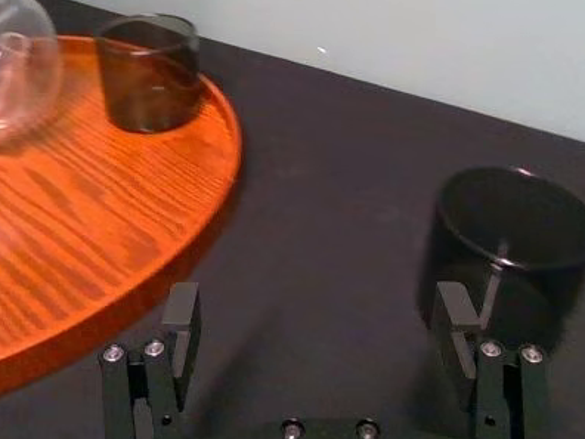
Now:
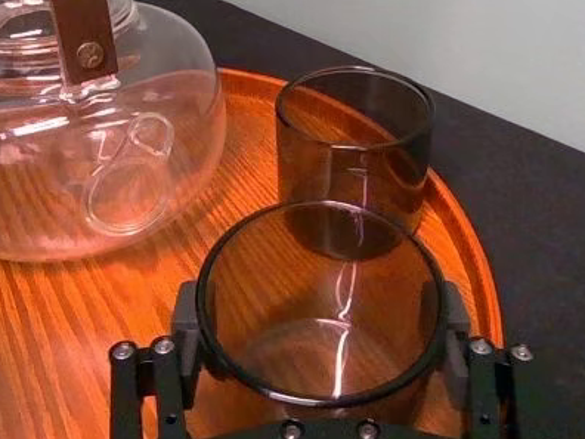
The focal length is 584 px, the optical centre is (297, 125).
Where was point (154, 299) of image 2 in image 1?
[24, 168]
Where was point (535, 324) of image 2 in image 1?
[270, 150]
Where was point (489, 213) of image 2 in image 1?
[249, 104]
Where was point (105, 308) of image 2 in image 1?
out of view
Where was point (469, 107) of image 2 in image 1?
[242, 49]
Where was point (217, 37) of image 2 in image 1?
[48, 21]
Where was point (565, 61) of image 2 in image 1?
[295, 8]
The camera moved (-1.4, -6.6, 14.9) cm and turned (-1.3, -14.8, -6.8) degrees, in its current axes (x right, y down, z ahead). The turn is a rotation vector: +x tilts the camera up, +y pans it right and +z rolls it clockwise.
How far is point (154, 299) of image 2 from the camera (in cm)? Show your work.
In image 1: (24, 168)
Lens distortion: small
Corrected for the turn = (24, 168) rotated by (1.3, 14.8, 6.8) degrees = (189, 130)
Disparity in y = 130 - 299 = -169 px
Pixels from centre = 130 - 125 = 5 px
Depth = (focal length * move down - pixels from centre * move ahead) / disparity = (584 * (-6.6) - 5 * 14.9) / (-169) = (-3854.4 - 74.5) / (-169) = -3928.9 / (-169) = 23.2 cm
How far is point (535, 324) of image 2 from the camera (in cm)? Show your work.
In image 1: (270, 150)
Lens distortion: small
Corrected for the turn = (270, 150) rotated by (1.3, 14.8, 6.8) degrees = (420, 143)
Disparity in y = 143 - 324 = -181 px
Pixels from centre = 143 - 125 = 18 px
Depth = (focal length * move down - pixels from centre * move ahead) / disparity = (584 * (-6.6) - 18 * 14.9) / (-181) = (-3854.4 - 268.2) / (-181) = -4122.6 / (-181) = 22.8 cm
